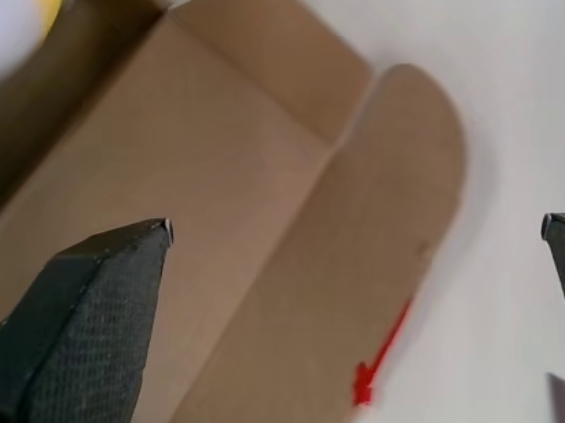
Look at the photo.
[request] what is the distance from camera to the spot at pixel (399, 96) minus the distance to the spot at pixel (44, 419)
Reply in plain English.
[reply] The spot at pixel (399, 96) is 15.5 centimeters farther back.
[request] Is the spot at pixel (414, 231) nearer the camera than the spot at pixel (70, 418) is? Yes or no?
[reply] no
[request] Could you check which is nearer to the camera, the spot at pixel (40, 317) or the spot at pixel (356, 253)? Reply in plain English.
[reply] The closer one is the spot at pixel (40, 317).
